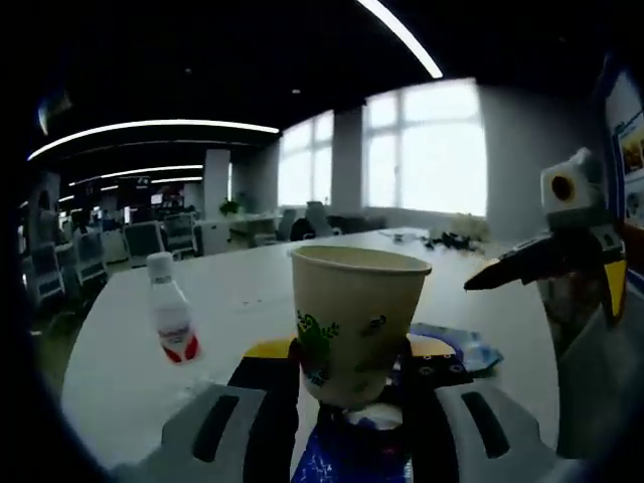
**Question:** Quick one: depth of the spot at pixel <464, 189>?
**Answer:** 2.07 m

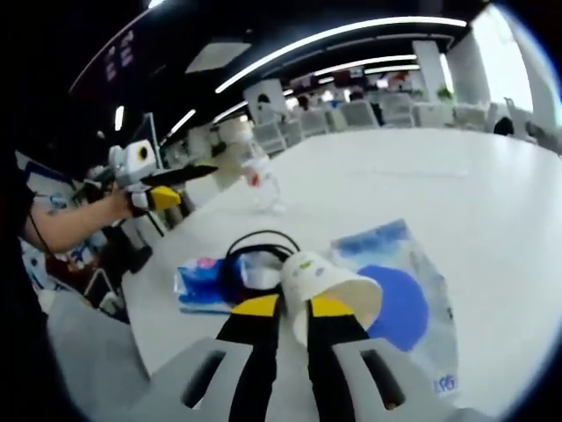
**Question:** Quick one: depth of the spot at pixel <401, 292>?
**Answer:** 0.14 m

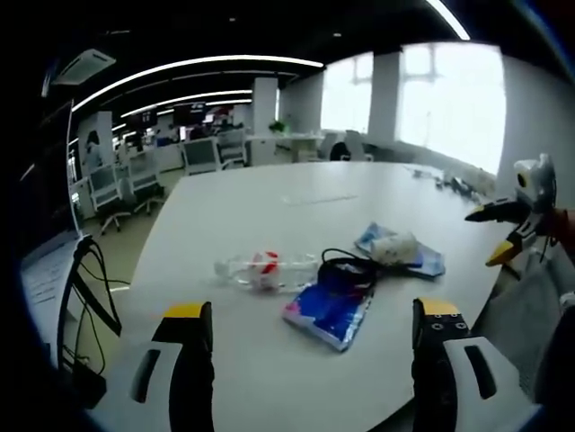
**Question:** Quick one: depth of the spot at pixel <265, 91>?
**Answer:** 4.75 m

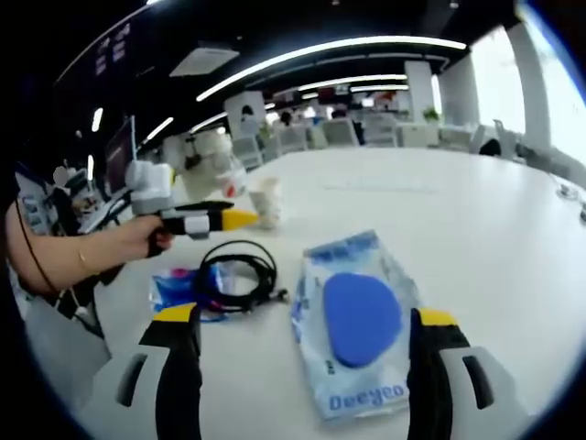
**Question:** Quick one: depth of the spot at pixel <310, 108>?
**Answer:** 3.91 m

